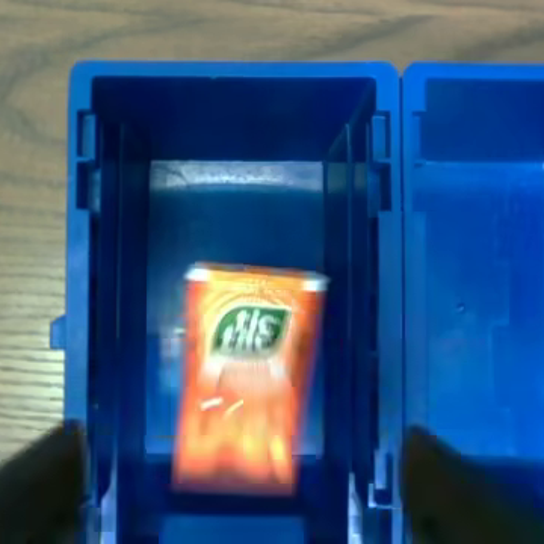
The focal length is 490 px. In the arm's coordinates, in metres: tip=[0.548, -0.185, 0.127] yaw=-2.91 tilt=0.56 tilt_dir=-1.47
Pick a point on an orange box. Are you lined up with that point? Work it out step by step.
Orange box: at (254, 307)
Where the gripper would land: (229, 387)
Gap right in the image ~ 0.009 m
Gap up in the image ~ 0.031 m
Image right, in the arm's axes = (cos(yaw), sin(yaw)) = (cos(-2.91), sin(-2.91)) = (-0.973, -0.230)
Image up, in the arm's axes = (-sin(yaw), cos(yaw)) = (0.230, -0.973)
Move = gap right * image right + gap up * image up = 0.009 * (-0.973, -0.230) + 0.031 * (0.230, -0.973) = (-0.002, -0.032) m
Target = tip + move = (0.548, -0.185) + (-0.002, -0.032) = (0.546, -0.217) m
Length of the move = sqrt((-0.002)**2 + (-0.032)**2) = 0.032 m
Lined up (within 0.02 m)? 0.032 >= 0.02, so no
